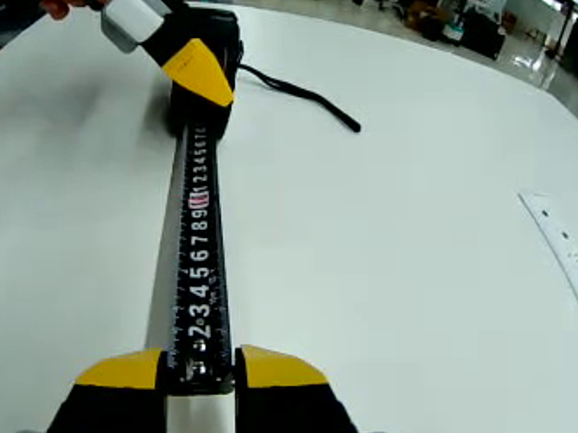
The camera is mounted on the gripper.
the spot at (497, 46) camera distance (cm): 427.6
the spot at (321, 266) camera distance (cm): 21.7
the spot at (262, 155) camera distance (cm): 27.6
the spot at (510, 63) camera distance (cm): 427.5
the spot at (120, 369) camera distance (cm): 8.4
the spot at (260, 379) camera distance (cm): 8.9
